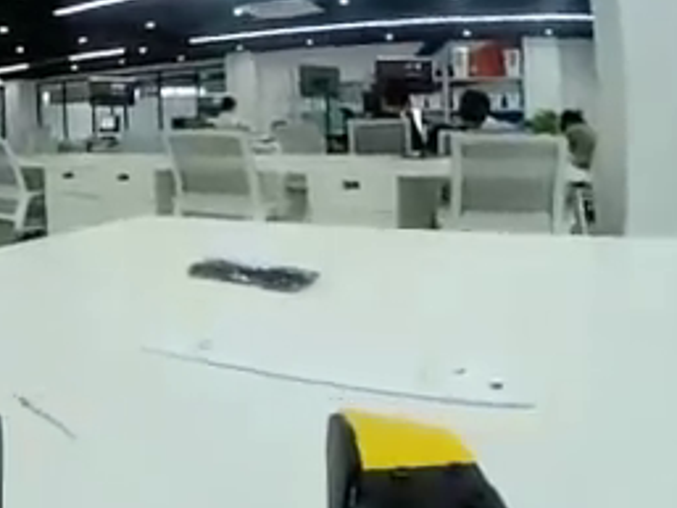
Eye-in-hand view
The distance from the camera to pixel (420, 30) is 489 centimeters.
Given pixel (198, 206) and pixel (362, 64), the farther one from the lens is pixel (362, 64).
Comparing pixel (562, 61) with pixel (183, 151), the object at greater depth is pixel (562, 61).
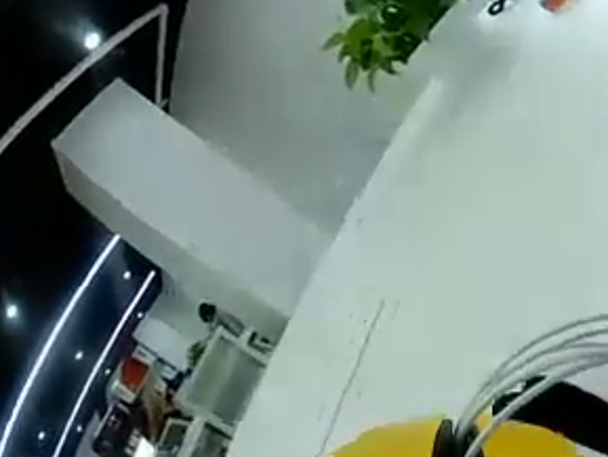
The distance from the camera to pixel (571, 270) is 21 centimeters.
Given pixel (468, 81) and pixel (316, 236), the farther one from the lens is pixel (316, 236).
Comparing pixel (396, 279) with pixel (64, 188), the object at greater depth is pixel (64, 188).
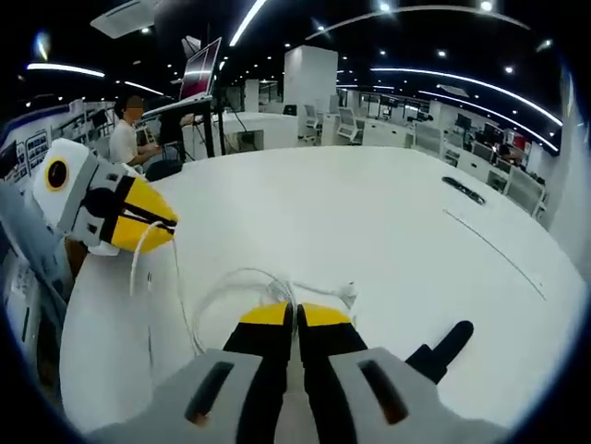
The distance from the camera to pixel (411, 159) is 59 centimeters.
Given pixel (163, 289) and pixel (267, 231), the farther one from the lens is pixel (267, 231).
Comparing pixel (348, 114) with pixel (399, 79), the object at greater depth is pixel (399, 79).
